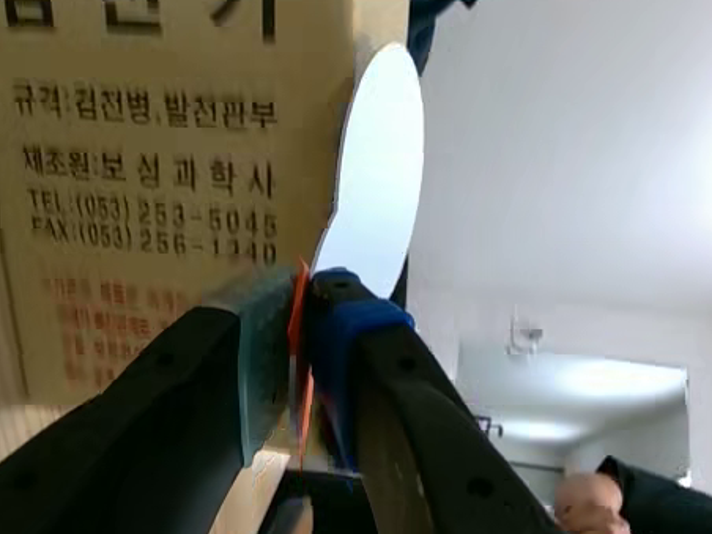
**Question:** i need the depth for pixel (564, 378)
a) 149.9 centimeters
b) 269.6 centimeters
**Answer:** b

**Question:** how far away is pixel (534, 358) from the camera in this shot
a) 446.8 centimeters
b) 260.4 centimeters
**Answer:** b

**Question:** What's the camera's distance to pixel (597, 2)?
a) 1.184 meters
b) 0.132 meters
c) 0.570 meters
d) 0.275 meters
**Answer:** a

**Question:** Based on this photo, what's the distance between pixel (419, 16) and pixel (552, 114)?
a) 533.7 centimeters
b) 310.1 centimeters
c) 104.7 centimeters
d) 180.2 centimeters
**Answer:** c

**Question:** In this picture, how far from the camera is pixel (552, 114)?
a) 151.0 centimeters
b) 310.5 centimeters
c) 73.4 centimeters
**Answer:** a

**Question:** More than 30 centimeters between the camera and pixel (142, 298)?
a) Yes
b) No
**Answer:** b

